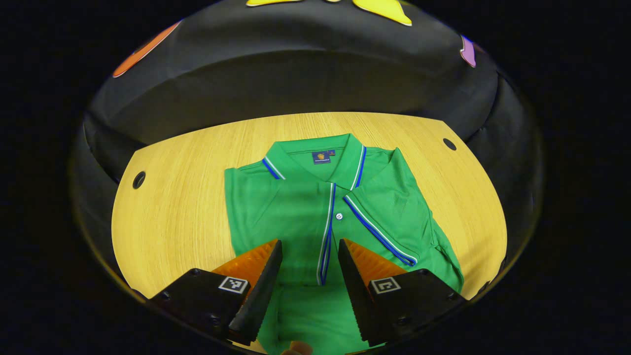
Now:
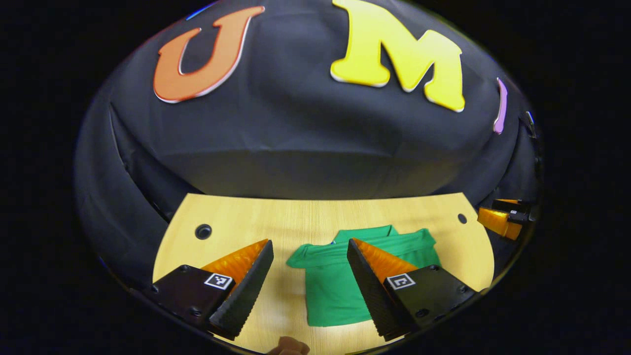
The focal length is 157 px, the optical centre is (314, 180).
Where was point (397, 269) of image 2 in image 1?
on the gripper
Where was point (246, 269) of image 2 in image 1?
on the gripper
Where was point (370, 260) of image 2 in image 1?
on the gripper
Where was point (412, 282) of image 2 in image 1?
on the gripper
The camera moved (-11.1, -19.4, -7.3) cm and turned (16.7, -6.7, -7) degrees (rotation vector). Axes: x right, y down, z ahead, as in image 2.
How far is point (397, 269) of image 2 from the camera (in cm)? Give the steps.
Same point in image 1: it moves with the camera, so can't triangulate
Estimated depth: about 8.5 cm
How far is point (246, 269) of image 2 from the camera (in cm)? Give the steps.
Same point in image 1: it moves with the camera, so can't triangulate
Estimated depth: about 8.9 cm
